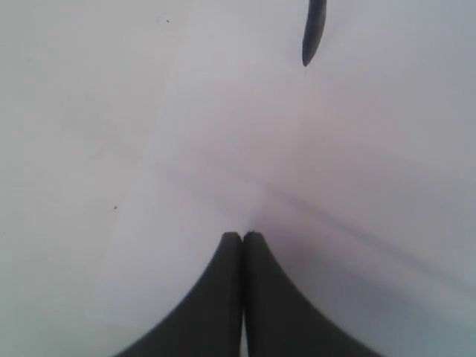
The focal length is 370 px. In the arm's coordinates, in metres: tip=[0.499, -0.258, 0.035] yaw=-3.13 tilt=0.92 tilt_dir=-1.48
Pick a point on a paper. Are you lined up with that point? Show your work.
Paper: pixel (216, 134)
Going straight down, the gripper lands at: (245, 270)
Gap right in the image ≈ -0.011 m
Gap up in the image ≈ 0.059 m
Image right, in the arm's axes = (cos(yaw), sin(yaw)) = (cos(-3.13), sin(-3.13)) = (-1.000, -0.012)
Image up, in the arm's axes = (-sin(yaw), cos(yaw)) = (0.012, -1.000)
Move = gap right × image right + gap up × image up = -0.011 × (-1.000, -0.012) + 0.059 × (0.012, -1.000) = (0.012, -0.059) m
New position = tip + move = (0.499, -0.258) + (0.012, -0.059) = (0.511, -0.317) m
Distance to move = √(0.012² + (-0.059)²) = 0.060 m
Lined up (within 0.02 m)? 0.060 ≥ 0.02, so no
